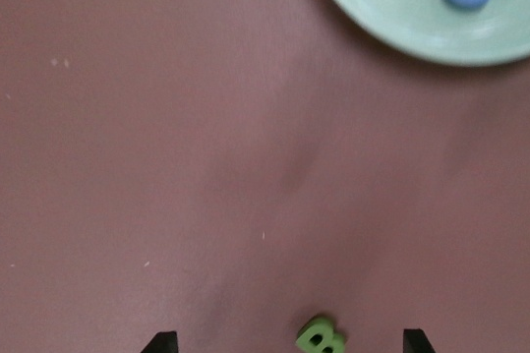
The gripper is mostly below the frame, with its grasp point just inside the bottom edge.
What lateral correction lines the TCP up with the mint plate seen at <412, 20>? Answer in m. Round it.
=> Right: 0.06 m
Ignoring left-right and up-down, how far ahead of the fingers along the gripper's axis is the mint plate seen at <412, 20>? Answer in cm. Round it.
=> 6 cm
